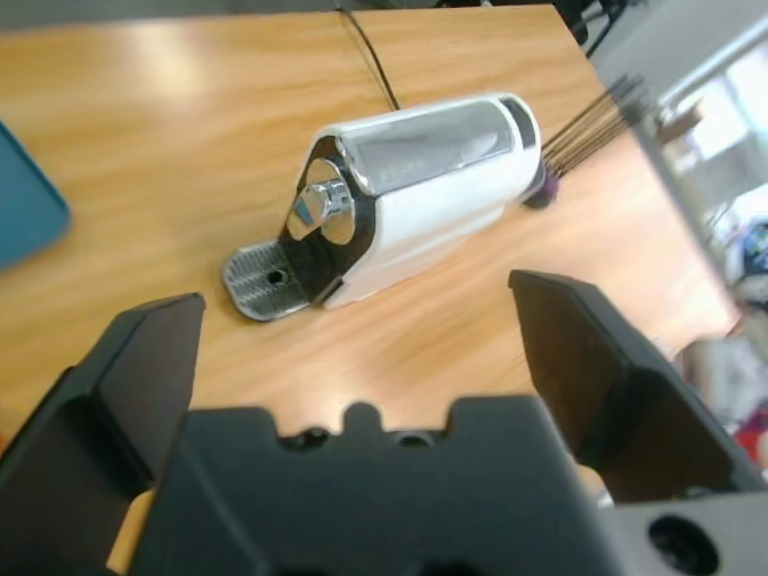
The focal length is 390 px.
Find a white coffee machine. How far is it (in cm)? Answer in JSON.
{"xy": [393, 188], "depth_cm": 27.2}
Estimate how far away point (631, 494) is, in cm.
7.5
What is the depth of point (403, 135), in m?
0.285
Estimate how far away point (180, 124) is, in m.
0.456
